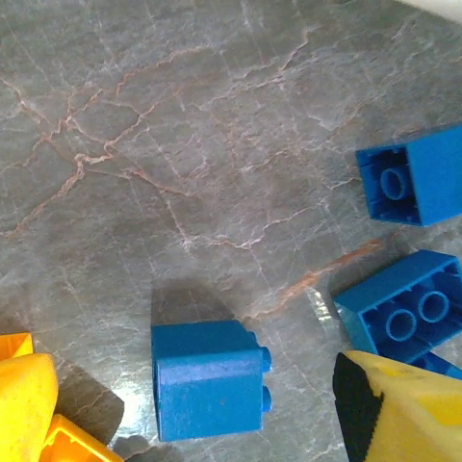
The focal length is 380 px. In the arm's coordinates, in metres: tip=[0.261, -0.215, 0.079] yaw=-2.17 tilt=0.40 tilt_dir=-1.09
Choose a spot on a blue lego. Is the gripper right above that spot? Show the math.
Blue lego: pixel (207, 379)
Where the gripper would land: (160, 299)
Gap right in the image ~ 0.013 m
Gap up in the image ~ -0.021 m
Image right, in the arm's axes = (cos(yaw), sin(yaw)) = (cos(-2.17), sin(-2.17)) = (-0.564, -0.826)
Image up, in the arm's axes = (-sin(yaw), cos(yaw)) = (0.826, -0.564)
Move = gap right * image right + gap up * image up = 0.013 * (-0.564, -0.826) + (-0.021) * (0.826, -0.564) = (-0.025, 0.001) m
Goal = tip + move = (0.261, -0.215) + (-0.025, 0.001) = (0.236, -0.214) m
Distance to move = sqrt((-0.025)**2 + 0.001**2) = 0.025 m
Lined up (within 0.02 m)? 0.025 >= 0.02, so no
